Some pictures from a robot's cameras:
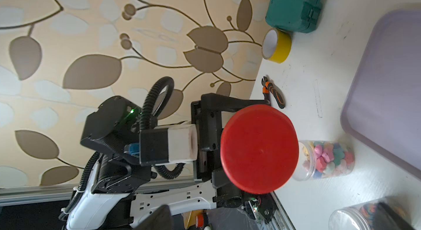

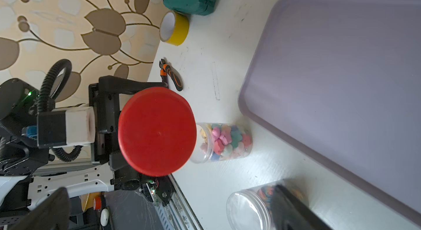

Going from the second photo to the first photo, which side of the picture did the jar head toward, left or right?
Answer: right
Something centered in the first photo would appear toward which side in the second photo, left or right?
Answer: left
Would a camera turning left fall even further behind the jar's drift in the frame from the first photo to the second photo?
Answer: no
